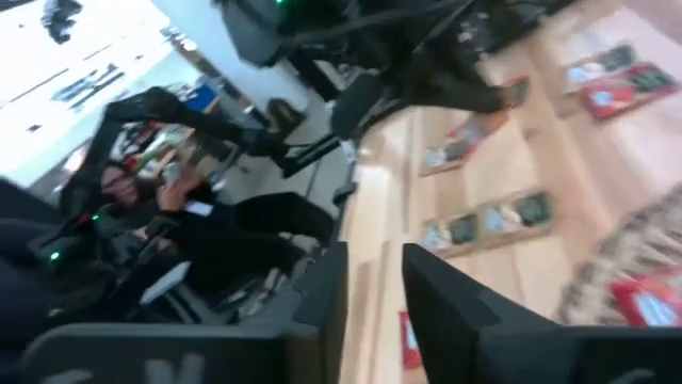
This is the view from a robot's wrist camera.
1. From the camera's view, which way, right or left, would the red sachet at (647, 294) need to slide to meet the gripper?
Left
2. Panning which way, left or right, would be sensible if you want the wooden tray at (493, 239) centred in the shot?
Right
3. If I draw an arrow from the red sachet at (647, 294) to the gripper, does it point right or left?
Left
